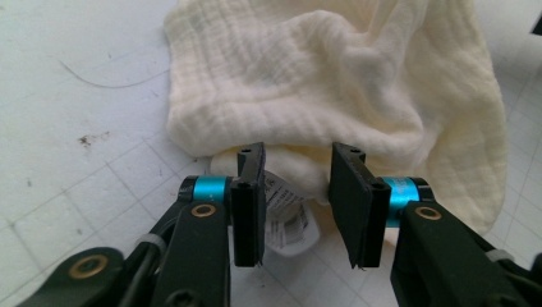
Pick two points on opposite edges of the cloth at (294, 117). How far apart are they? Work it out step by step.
True size ≈ 13.7 cm
Endpoints: (168, 117), (504, 117)
Size in the image = 504 - 168 = 336 px
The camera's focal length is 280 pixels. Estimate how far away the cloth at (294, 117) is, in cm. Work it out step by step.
Distance from the camera = focal length × true size / size in the image = 280 × 13.7 / 336 = 11.4 cm
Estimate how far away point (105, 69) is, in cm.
15.6
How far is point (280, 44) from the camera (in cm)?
12.7
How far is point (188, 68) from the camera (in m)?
0.159
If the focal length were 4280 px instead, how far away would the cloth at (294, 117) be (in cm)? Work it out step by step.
Distance from the camera = focal length × true size / size in the image = 4280 × 13.7 / 336 = 174.5 cm
